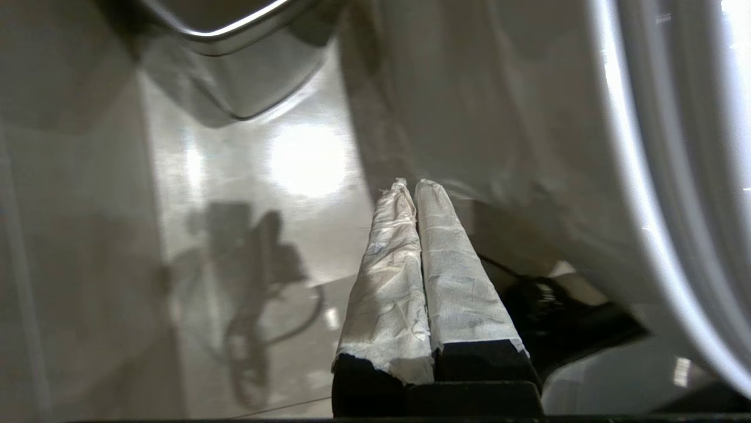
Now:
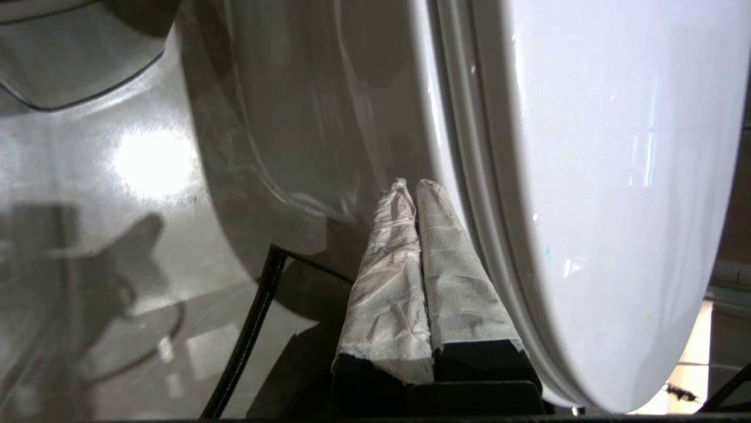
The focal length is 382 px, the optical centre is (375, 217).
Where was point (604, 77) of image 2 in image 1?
out of view
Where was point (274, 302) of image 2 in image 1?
hidden
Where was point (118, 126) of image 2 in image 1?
[294, 127]
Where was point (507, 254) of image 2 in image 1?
[706, 225]
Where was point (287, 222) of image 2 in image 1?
hidden
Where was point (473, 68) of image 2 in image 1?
[665, 17]
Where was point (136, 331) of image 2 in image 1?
[310, 301]
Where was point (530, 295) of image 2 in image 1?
[738, 272]
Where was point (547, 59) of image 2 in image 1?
out of view
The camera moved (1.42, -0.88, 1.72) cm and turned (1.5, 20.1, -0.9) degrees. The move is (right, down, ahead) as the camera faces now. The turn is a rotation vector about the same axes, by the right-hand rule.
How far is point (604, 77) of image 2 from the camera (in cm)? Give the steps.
Match in image 1: out of view, so can't triangulate
Estimated depth ≈ 19.8 cm
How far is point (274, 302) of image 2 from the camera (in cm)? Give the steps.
Match in image 1: hidden, so can't triangulate
Estimated depth ≈ 57.8 cm
